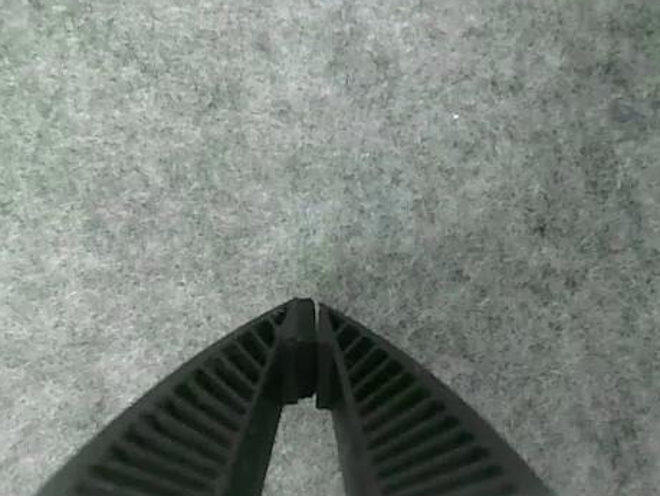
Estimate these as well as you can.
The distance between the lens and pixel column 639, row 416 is 133 millimeters.
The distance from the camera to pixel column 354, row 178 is 140 millimeters.
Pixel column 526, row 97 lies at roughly 139 millimeters from the camera.
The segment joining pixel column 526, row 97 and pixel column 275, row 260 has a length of 65 millimeters.
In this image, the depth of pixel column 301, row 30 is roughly 143 millimeters.
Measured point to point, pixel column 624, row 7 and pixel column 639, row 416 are 88 millimeters apart.
